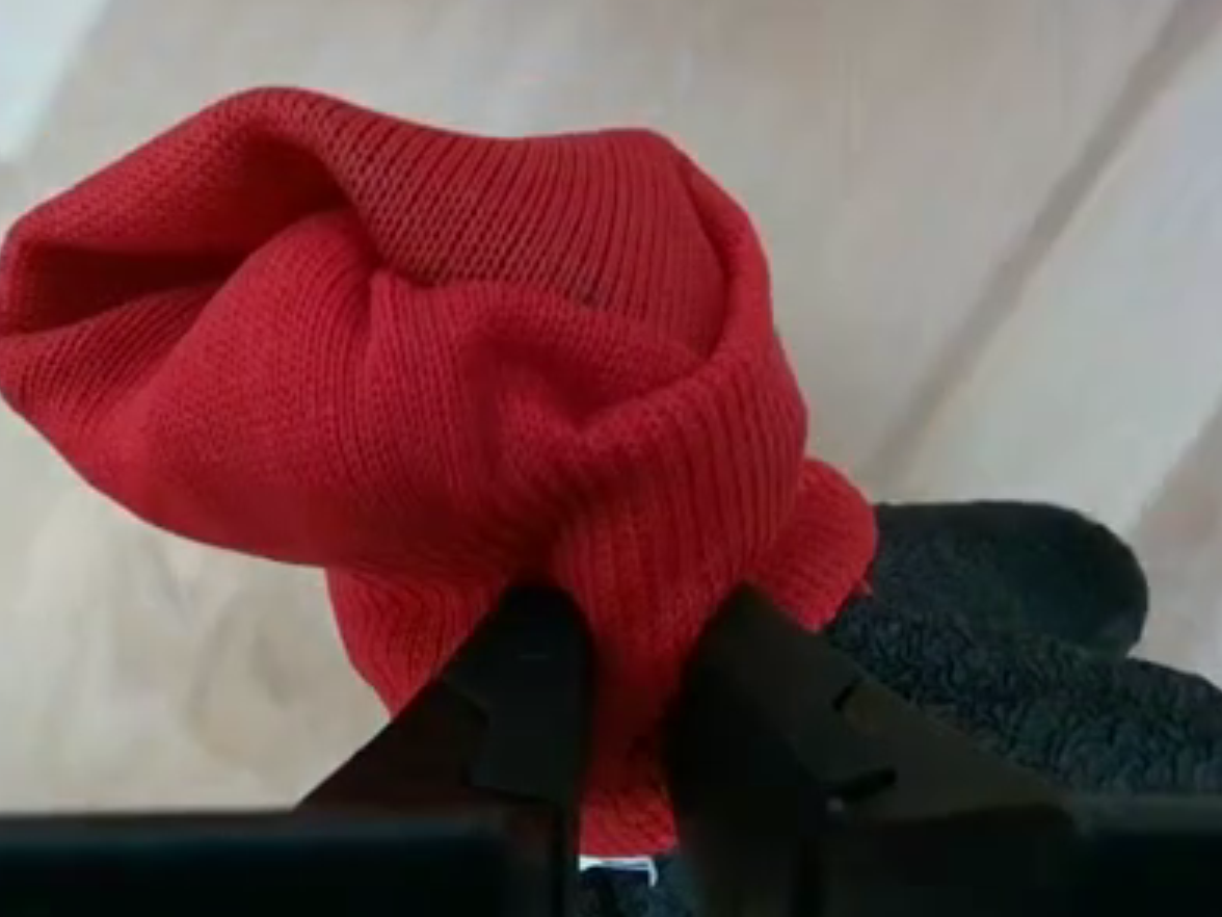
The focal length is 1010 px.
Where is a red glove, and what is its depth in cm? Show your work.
Position in the image: (378, 338)
Edges: (152, 142), (738, 581)
Apparent size = sqrt((738 - 152)^2 + (581 - 142)^2) = 732 px
Real size ≈ 6.6 cm
Distance from the camera = focal length * real size / apparent size = 1010 * 6.6 / 732 = 9.1 cm
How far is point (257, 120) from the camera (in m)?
0.088
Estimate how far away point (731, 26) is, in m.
0.198
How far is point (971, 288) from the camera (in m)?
0.194
